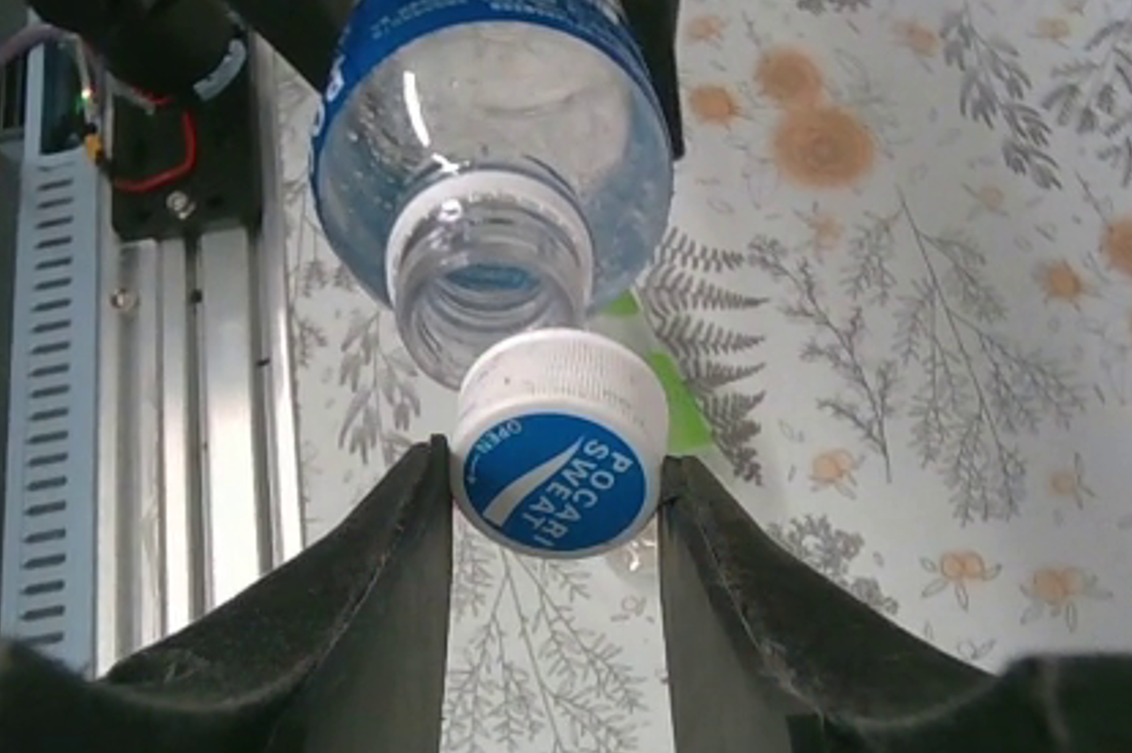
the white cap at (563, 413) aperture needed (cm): 3
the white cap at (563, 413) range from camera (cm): 14
